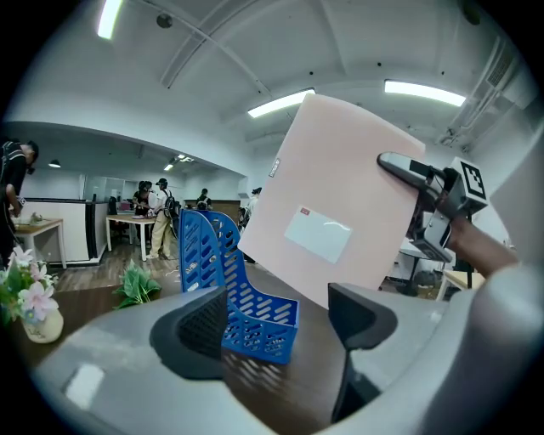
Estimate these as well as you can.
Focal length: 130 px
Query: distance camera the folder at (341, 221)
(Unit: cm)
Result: About 18.0 centimetres
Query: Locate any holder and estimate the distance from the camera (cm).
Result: (234, 290), 27.6 centimetres
